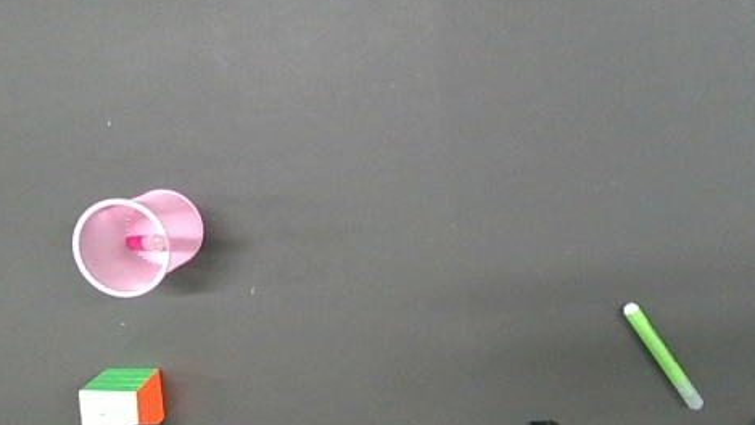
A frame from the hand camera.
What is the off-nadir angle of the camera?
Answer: 10 deg
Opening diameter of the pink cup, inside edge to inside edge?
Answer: 8.1cm
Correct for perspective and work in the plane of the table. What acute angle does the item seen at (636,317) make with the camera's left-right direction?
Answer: 54 deg
